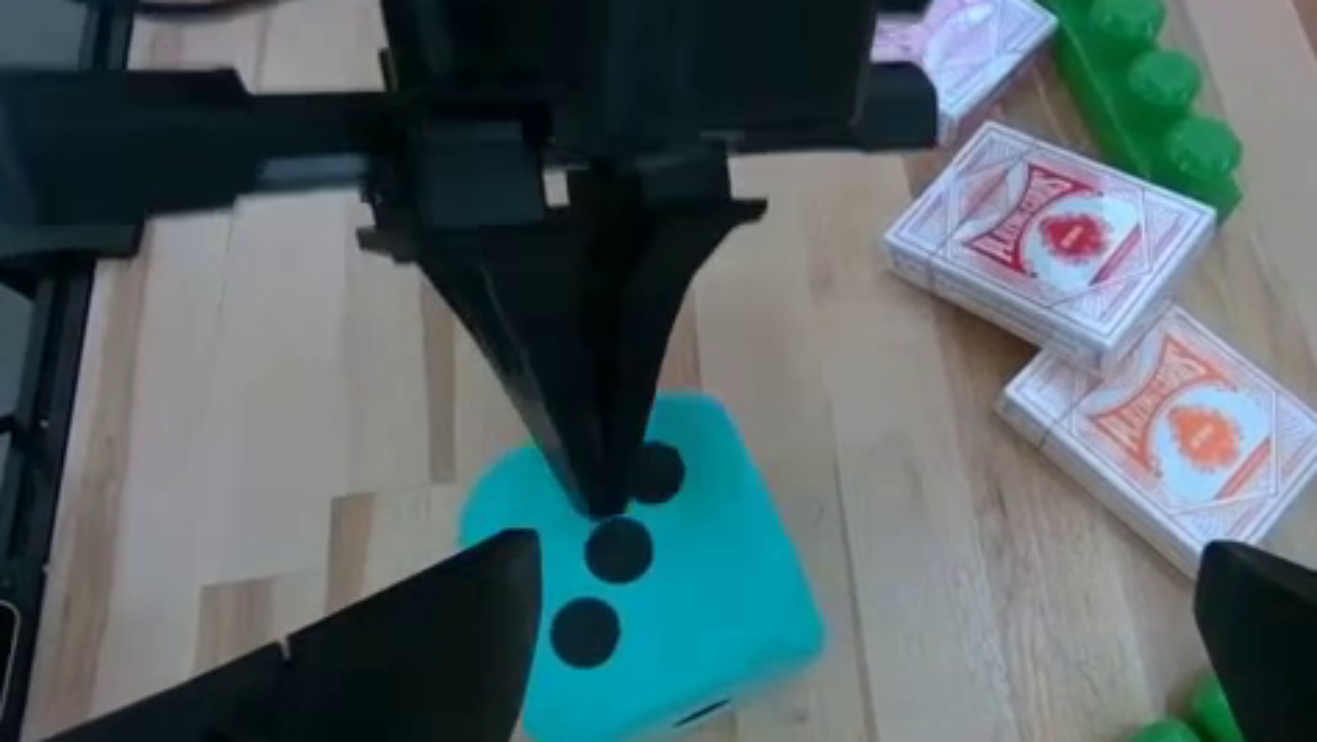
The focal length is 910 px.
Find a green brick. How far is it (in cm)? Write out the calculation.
Position in the image: (1132, 81)
Edges: (1081, 110), (1181, 56)
Span in pixels = √((1181 - 1081)² + (110 - 56)²) = 114 px
True span ≈ 4.0 cm
Depth = focal length × true span / span in pixels = 910 × 4.0 / 114 = 31.9 cm
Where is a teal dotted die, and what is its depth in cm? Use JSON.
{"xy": [682, 612], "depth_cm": 22.2}
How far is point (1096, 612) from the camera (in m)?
0.295
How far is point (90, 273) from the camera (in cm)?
34.8
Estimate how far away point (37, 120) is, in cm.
12.5
